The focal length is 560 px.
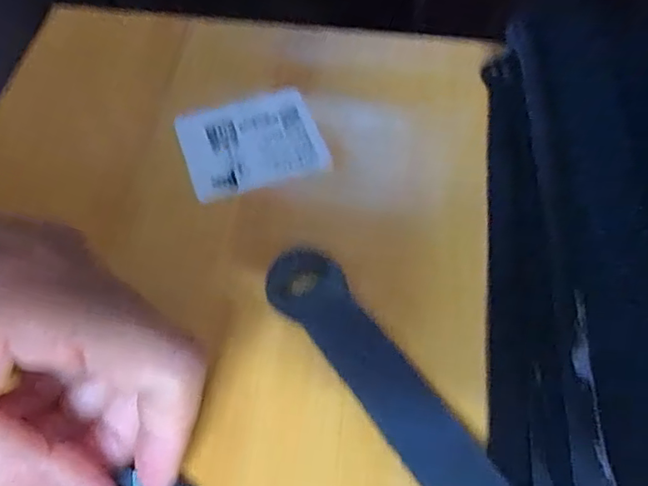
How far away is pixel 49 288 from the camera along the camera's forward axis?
130 mm

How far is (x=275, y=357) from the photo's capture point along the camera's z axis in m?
0.20

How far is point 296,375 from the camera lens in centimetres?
19.2

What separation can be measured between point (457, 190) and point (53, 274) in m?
0.44

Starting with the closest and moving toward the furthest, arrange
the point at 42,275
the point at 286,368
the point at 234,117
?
the point at 42,275 < the point at 286,368 < the point at 234,117

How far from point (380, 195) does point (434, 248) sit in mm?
78

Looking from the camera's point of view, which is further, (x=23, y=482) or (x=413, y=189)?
(x=413, y=189)

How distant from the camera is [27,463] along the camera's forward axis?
0.14 metres

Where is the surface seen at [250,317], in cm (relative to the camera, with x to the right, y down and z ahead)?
(-2.7, 2.7, 20.3)

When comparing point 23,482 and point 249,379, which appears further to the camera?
point 249,379

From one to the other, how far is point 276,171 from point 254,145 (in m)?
0.02

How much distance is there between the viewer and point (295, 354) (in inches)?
7.65

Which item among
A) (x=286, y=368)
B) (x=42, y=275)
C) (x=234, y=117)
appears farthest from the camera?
(x=234, y=117)

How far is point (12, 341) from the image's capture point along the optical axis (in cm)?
12.9

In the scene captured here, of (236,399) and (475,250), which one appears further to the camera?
(475,250)

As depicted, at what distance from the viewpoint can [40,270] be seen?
0.13 meters

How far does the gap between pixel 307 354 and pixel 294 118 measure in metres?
0.12

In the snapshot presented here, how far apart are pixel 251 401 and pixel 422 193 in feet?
1.25

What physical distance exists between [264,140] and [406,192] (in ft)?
1.03

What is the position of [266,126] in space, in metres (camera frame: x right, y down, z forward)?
(-0.026, -0.053, 0.255)

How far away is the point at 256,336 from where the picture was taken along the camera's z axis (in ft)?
0.66

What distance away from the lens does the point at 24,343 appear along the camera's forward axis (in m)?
0.13

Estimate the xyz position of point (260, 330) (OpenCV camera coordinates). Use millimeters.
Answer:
(-23, 31, 200)
